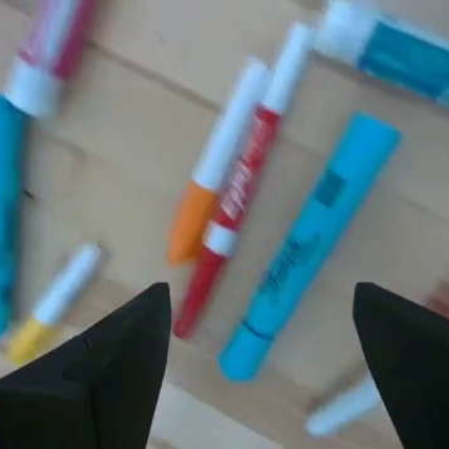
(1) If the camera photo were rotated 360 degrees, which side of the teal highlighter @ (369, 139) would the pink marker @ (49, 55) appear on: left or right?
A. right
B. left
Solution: B
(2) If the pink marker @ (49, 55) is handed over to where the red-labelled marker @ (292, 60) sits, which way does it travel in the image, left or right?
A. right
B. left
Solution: A
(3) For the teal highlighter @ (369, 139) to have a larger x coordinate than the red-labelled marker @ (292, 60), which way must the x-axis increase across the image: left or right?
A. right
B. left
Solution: A
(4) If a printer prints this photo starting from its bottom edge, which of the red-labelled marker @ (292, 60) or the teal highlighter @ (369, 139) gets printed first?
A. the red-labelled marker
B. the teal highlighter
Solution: B
